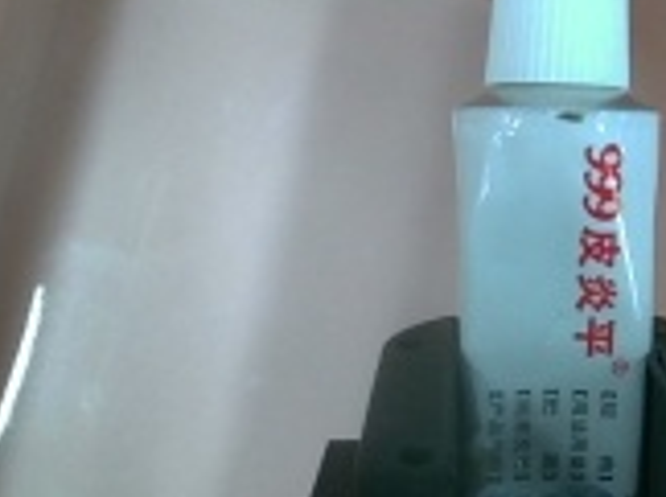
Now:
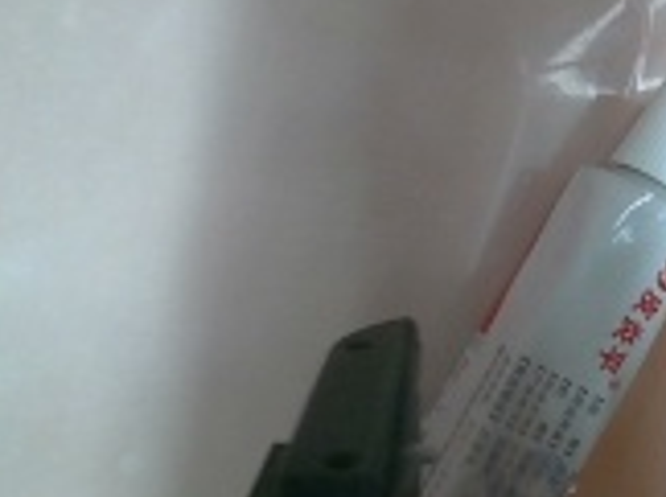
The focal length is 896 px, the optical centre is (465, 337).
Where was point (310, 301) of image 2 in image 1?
[367, 279]
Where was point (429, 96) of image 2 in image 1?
[442, 148]
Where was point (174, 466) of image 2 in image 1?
[280, 383]
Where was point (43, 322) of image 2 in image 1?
[203, 288]
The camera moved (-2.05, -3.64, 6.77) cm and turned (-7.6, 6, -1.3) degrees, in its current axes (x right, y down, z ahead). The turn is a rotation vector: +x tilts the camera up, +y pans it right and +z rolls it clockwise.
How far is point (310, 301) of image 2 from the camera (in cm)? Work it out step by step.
Same point in image 1: (367, 279)
Lens distortion: small
With the camera's turn undone = (367, 279) rotated by (7.6, -6, 1.3) degrees = (271, 152)
Parallax in y = 152 - 301 = -149 px
Pixels from centre = 152 - 337 = -185 px
Depth = (focal length × move down - pixels from centre × move ahead) / parallax = (896 × (-3.64) - (-185) × 6.77) / (-149) = (-3261.44 - (-1252.45)) / (-149) = -2008.99 / (-149) = 13.5 cm
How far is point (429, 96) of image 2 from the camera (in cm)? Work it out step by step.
Same point in image 1: (442, 148)
Lens distortion: small
With the camera's turn undone = (442, 148) rotated by (7.6, -6, 1.3) degrees = (351, 16)
Parallax in y = 16 - 96 = -80 px
Pixels from centre = 16 - 337 = -321 px
Depth = (focal length × move down - pixels from centre × move ahead) / parallax = (896 × (-3.64) - (-321) × 6.77) / (-80) = (-3261.44 - (-2173.17)) / (-80) = -1088.27 / (-80) = 13.6 cm
